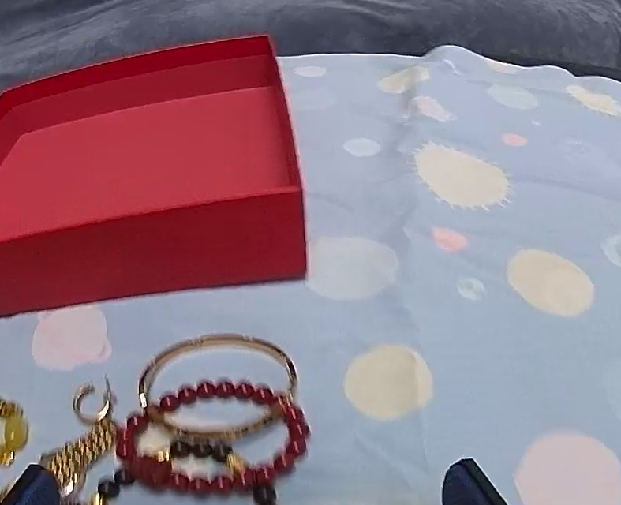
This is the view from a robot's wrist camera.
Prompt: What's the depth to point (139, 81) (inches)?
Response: 15.0 in

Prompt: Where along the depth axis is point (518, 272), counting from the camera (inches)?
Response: 9.0 in

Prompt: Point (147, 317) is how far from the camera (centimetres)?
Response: 21.5 cm

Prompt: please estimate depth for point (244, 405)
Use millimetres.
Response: 179 mm

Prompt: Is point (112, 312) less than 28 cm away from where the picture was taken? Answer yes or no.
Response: yes

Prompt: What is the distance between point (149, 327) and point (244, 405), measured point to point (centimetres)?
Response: 6.2 cm

